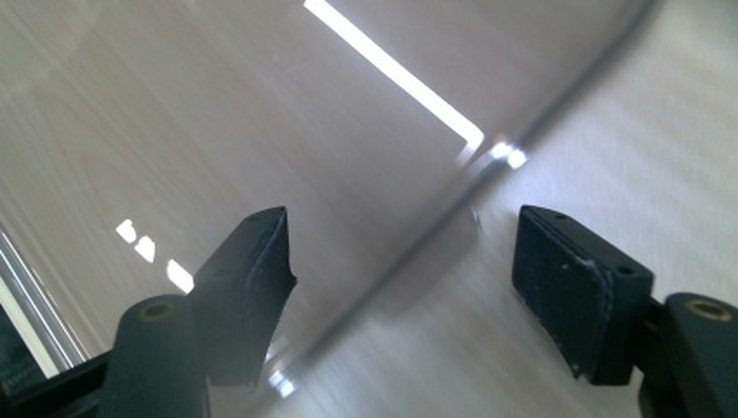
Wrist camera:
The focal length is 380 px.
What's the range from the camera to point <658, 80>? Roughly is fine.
Point <658, 80> sits about 11 cm away.
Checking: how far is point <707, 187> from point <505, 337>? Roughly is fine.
7 cm or so.
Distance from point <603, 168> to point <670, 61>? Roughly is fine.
It comes to 3 cm.
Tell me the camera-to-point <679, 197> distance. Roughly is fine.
The depth is 10 cm.
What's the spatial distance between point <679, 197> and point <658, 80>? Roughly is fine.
Around 3 cm, point to point.
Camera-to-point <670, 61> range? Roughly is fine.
It's about 11 cm away.
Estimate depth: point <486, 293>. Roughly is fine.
Depth: 11 cm.
